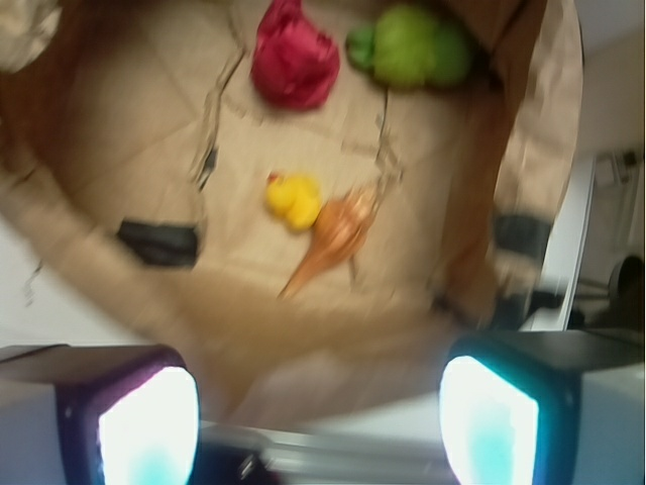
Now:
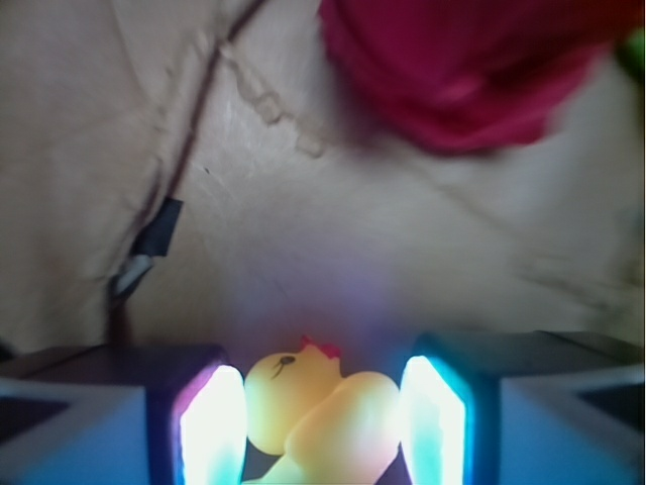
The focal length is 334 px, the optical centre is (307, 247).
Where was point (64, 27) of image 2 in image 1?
[152, 95]
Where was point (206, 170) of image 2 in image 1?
[221, 135]
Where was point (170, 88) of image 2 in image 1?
[201, 109]
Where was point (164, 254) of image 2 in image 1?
[214, 169]
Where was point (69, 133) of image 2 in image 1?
[166, 134]
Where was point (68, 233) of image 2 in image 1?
[174, 171]
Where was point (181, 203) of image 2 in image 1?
[215, 149]
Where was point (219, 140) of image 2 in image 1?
[223, 123]
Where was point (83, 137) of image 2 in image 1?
[172, 134]
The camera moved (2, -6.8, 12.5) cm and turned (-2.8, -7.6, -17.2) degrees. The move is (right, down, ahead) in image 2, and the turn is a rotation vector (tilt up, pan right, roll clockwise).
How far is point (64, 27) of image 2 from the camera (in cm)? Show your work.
Same point in image 1: (152, 95)
Lens distortion: too large to triangulate
Depth ≈ 6.6 cm
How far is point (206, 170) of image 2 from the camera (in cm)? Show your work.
Same point in image 1: (221, 135)
Lens distortion: small
Corrected for the turn = (221, 135) rotated by (2.8, 7.6, 17.2) degrees = (304, 105)
Shift in x = 304 − 206 = 98 px
Pixels from centre = 304 − 307 = -3 px
Depth = (focal length × move right − pixels from centre × move ahead) / shift = (334 × 2 − (-3) × 12.5) / 98 = (668 − (-37.5)) / 98 = 705.5 / 98 = 7.2 cm
